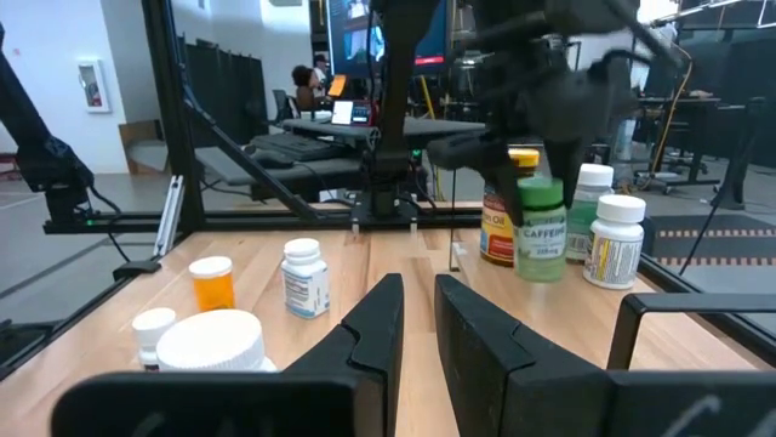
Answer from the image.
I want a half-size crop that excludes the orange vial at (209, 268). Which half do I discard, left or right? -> left
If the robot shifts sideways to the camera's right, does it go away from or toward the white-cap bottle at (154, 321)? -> away from
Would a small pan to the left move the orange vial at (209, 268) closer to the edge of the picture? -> no
